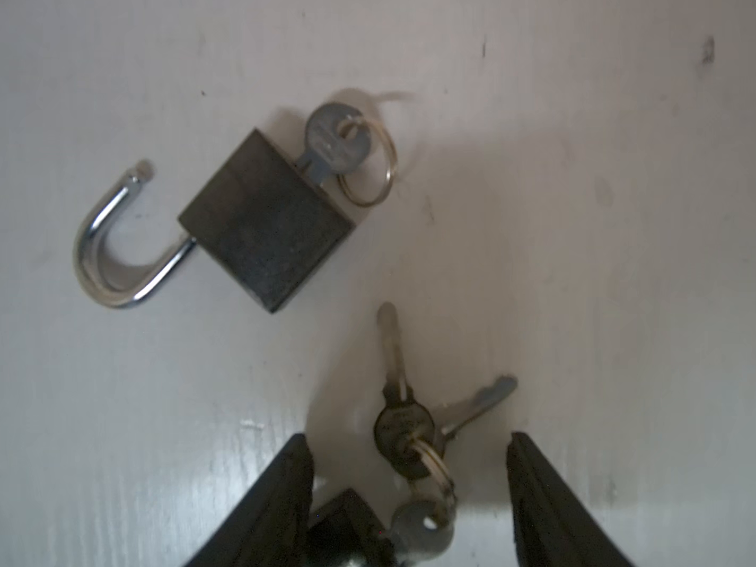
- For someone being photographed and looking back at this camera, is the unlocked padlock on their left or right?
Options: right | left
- right
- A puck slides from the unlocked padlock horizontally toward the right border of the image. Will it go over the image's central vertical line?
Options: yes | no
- yes
